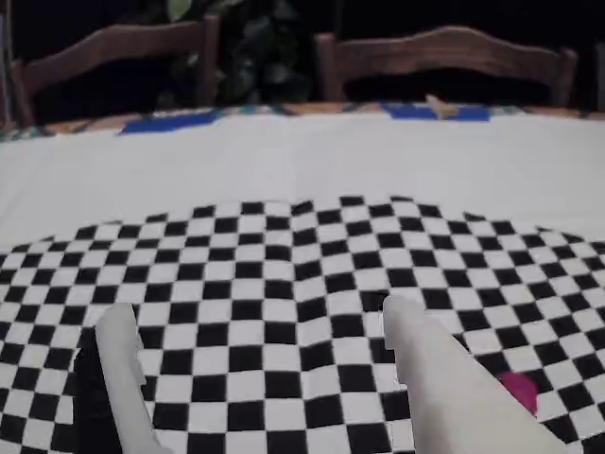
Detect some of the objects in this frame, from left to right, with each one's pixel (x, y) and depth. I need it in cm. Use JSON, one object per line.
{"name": "wooden chair", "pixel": [112, 43], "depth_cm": 71.5}
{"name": "checkered cloth", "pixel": [259, 324], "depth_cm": 30.2}
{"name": "green leafy plant", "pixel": [259, 61], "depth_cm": 98.9}
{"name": "wooden chair", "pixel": [459, 47], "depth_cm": 65.8}
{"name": "magenta object", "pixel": [519, 385], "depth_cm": 22.3}
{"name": "white tablecloth", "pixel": [545, 171], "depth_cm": 49.4}

